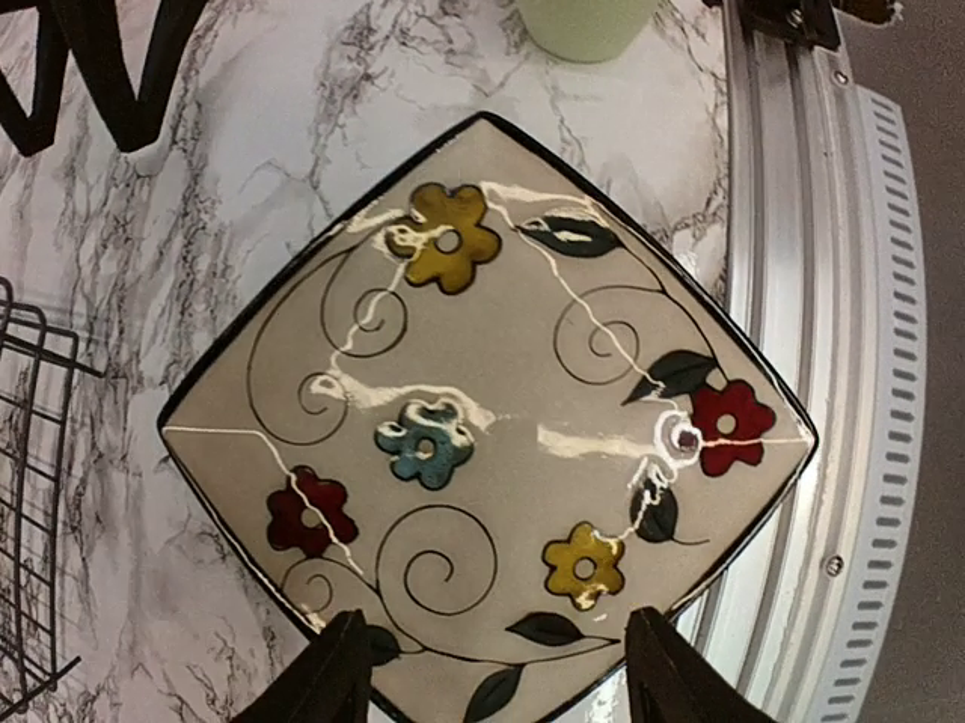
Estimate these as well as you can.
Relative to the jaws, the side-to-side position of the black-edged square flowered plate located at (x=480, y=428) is 6 mm to the left.
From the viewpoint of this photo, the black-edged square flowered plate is 200 mm away.
